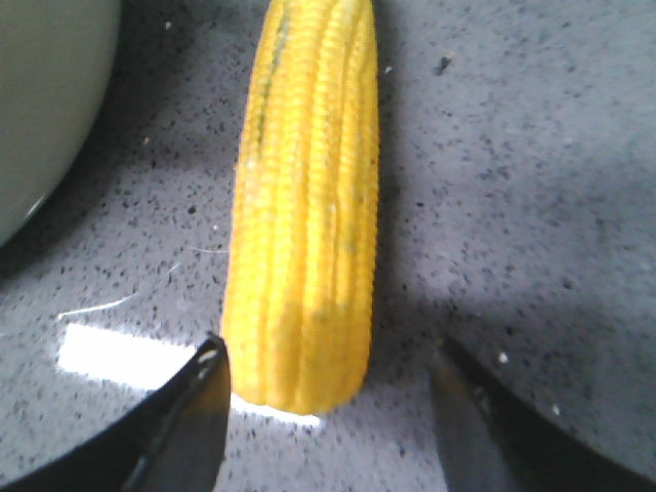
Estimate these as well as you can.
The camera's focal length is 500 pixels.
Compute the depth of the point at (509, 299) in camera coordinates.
18.9 cm
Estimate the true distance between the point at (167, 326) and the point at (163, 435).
13.2 cm
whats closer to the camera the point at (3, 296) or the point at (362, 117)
the point at (362, 117)
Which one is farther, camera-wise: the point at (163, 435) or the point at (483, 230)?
the point at (483, 230)
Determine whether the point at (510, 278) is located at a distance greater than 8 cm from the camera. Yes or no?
yes
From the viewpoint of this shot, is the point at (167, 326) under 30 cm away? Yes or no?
yes
